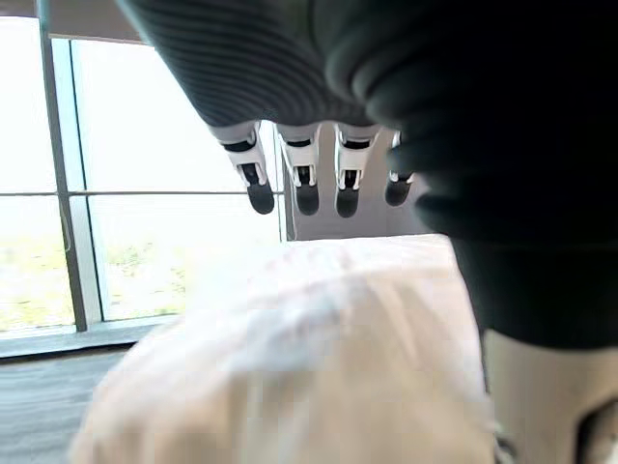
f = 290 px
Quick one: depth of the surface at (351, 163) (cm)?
About 13.8 cm
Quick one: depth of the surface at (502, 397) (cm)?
About 7.1 cm
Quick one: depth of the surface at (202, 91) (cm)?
About 8.0 cm
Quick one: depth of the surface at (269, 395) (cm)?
About 14.6 cm
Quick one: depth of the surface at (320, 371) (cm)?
About 15.9 cm
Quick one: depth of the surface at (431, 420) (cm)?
About 14.2 cm
